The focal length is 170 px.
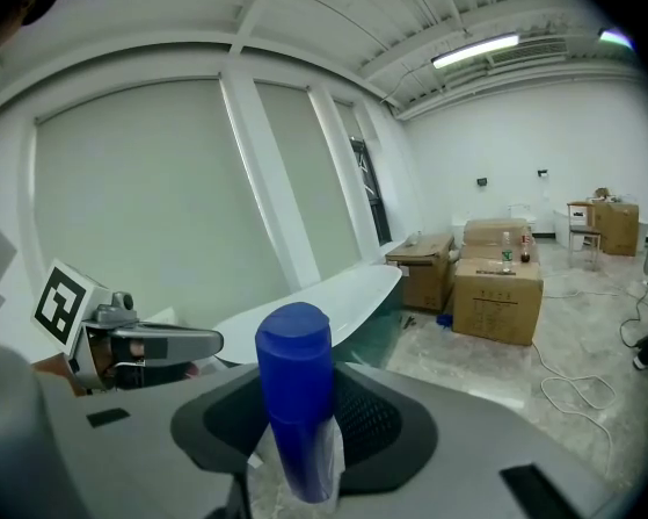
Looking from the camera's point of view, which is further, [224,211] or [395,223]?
[395,223]

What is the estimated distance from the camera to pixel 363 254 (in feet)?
6.659

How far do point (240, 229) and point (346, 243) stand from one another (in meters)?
1.100

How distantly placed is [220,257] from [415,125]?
4.057m

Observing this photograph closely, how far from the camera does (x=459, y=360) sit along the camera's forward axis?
34.33 inches

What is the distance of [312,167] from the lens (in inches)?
63.91

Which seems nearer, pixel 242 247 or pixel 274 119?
pixel 242 247

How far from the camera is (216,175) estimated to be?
1074 millimetres

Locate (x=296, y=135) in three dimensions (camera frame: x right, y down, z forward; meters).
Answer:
(-0.243, -1.197, 1.507)

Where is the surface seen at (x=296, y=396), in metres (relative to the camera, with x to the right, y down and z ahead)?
(-0.012, 0.064, 0.067)

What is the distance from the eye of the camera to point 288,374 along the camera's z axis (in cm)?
6.6

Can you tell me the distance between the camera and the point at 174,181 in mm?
887

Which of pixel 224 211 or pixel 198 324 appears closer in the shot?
pixel 198 324

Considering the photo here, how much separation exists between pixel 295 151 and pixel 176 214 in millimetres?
1140

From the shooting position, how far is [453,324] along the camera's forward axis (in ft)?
3.618

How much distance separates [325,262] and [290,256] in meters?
0.502

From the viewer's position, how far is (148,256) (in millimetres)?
781

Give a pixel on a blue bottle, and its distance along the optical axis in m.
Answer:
(297,401), 0.068 m
